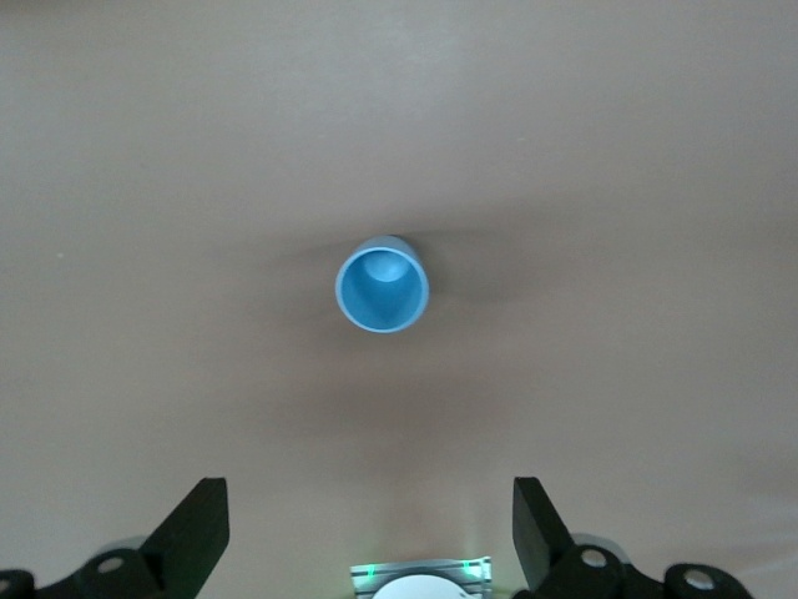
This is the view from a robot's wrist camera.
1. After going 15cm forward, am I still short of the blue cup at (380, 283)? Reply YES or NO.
YES
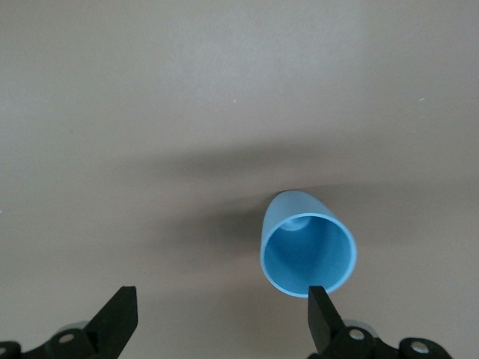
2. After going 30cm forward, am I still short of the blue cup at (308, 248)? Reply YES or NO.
NO
